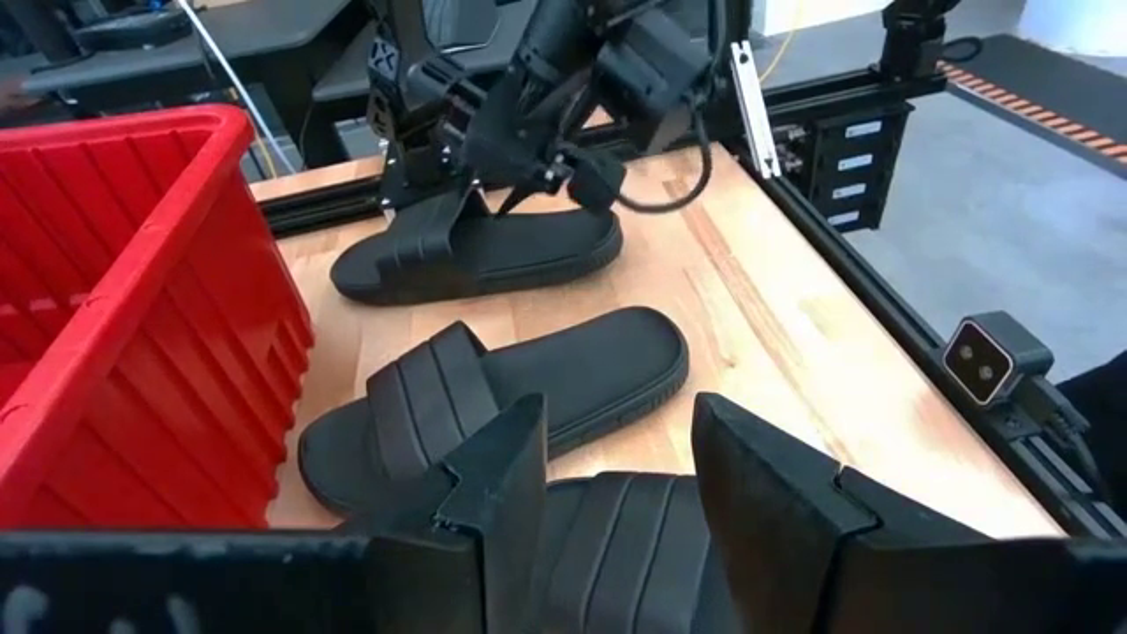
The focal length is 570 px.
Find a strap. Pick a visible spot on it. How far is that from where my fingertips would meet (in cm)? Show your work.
Where the fingertips would meet: at (621, 422), depth ~ 11.0 cm
Strap: at (432, 404), depth ~ 37.8 cm
Forward = object depth - fingertip depth = 37.8 - 11.0 = 26.8 cm
Right of the fingertips ~ -10.1 cm
Down from the fingertips ~ 3.5 cm
Total distance = sqrt(forward**2 + right**2 + down**2) = sqrt(26.8**2 + (-10.1)**2 + 3.5**2) = 28.9 cm
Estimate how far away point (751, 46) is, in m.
0.694
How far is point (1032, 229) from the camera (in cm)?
223.2
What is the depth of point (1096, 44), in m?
3.292
